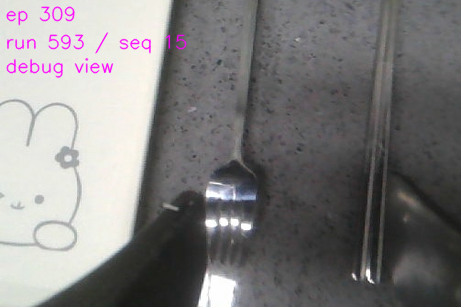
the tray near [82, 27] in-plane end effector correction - 5 inches to the left, 1 inch up
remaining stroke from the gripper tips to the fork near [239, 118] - 5 inches
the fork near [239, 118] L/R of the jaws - Left
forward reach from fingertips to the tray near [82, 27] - 6 inches
